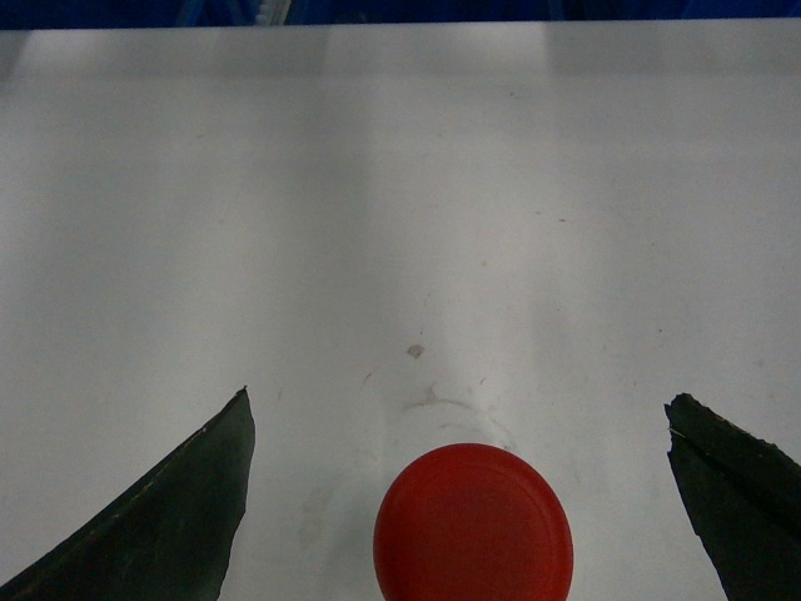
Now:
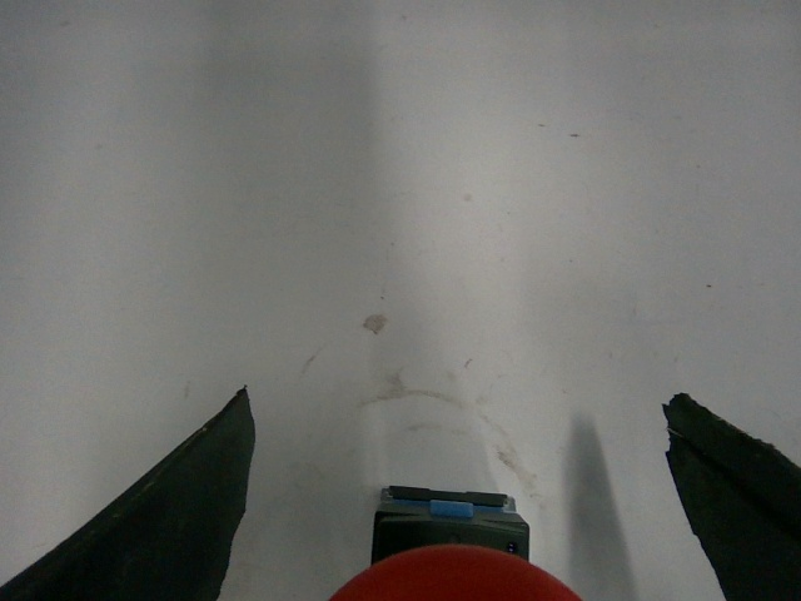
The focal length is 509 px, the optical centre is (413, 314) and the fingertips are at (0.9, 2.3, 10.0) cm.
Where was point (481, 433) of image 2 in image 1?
[491, 431]
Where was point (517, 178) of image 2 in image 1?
[520, 250]
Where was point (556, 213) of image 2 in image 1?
[548, 275]
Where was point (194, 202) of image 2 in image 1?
[286, 262]
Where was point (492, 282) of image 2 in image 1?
[501, 323]
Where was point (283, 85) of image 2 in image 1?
[352, 181]
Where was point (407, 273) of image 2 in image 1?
[439, 316]
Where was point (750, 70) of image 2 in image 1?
[693, 176]
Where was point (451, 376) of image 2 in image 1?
[470, 390]
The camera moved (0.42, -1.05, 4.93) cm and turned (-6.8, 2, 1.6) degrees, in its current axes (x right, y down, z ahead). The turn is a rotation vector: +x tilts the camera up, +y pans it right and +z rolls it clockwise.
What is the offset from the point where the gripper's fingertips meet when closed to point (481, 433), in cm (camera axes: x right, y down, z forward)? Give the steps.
Match in image 1: (491, 431)
Lens distortion: small
Without the rotation = (491, 431) rotated by (6.8, -2, -1.6) degrees = (474, 366)
Parallax in y = 366 - 433 = -67 px
Pixels from centre = 366 - 314 = 52 px
Depth = (focal length * move down - pixels from centre * move ahead) / parallax = (509 * (-1.05) - 52 * 4.93) / (-67) = (-534.45 - 256.36) / (-67) = -790.81 / (-67) = 11.8 cm
Right of the camera = (x - centre x) * depth / focal length = (481 - 413) * 11.8 / 509 = 1.6 cm
Down from the camera = (y - centre y) * depth / focal length = (433 - 314) * 11.8 / 509 = 2.8 cm
Offset = (right, down, depth) - fingertips = (1.6, 2.8, 11.8) - (0.9, 2.3, 10.0) = (0.7, 0.5, 1.8) cm
Between the fingers? maybe
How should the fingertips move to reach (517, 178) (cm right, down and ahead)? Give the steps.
Match in image 1: (520, 250)
Lens distortion: small
Without the rotation = (520, 250) rotated by (6.8, -2, -1.6) degrees = (501, 185)
Parallax in x = 501 - 517 = -16 px
Pixels from centre = 501 - 413 = 88 px
Depth = (focal length * move right - pixels from centre * move ahead) / parallax = (509 * 0.42 - 88 * 4.93) / (-16) = (213.78 - 433.84) / (-16) = -220.06 / (-16) = 13.8 cm
Right of the camera = (x - centre x) * depth / focal length = (517 - 413) * 13.8 / 509 = 2.8 cm
Down from the camera = (y - centre y) * depth / focal length = (178 - 314) * 13.8 / 509 = -3.7 cm
Offset = (right, down, depth) - fingertips = (2.8, -3.7, 13.8) - (0.9, 2.3, 10.0) = (1.9, -6.0, 3.8) cm
Between the fingers? no
